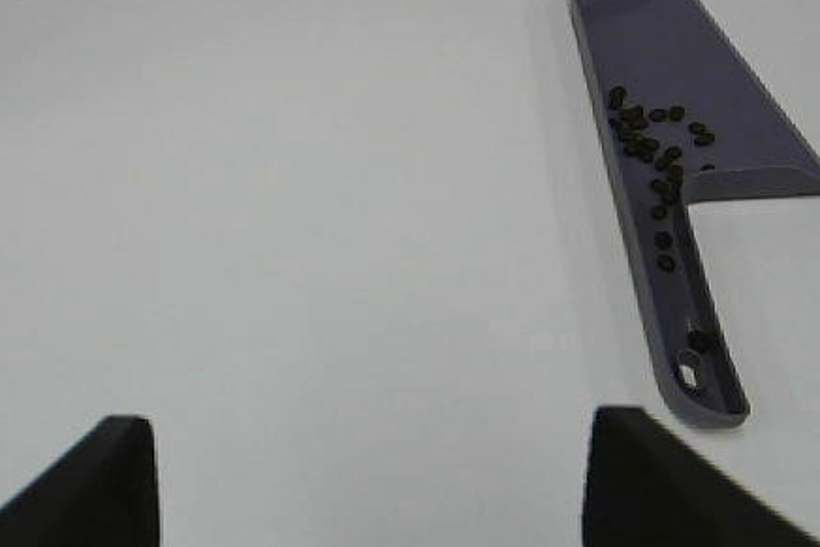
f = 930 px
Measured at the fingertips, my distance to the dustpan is 43.3cm.
